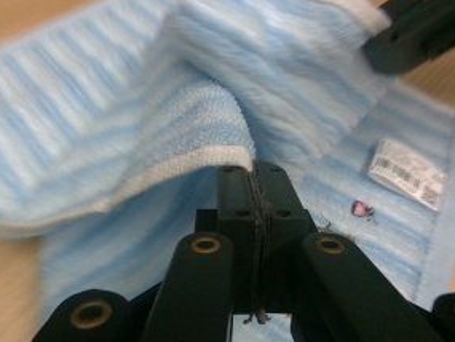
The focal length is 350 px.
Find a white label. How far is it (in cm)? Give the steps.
Position in the image: (407, 173)
Edge pixels: (373, 155), (443, 189)
Size in pixels = sqrt((443 - 373)^2 + (189 - 155)^2) = 78 px
Real size: about 4.0 cm
Depth = focal length * real size / size in pixels = 350 * 4.0 / 78 = 17.9 cm
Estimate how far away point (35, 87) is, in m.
0.206
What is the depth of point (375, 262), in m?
0.164
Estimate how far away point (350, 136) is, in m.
0.199
